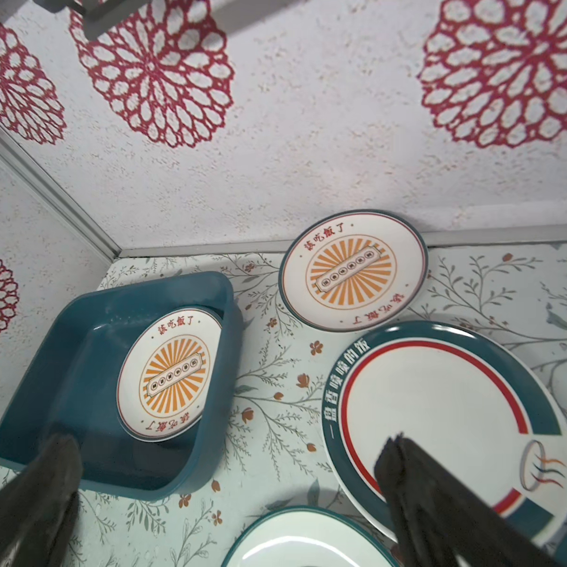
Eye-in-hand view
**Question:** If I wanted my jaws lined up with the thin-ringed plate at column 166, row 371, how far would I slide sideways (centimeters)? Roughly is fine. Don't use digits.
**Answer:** Left: ten centimetres

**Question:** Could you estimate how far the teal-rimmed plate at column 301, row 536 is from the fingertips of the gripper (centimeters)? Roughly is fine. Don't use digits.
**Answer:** Twenty-five centimetres

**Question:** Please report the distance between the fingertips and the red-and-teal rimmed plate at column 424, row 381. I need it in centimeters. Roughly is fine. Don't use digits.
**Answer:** Twenty-eight centimetres

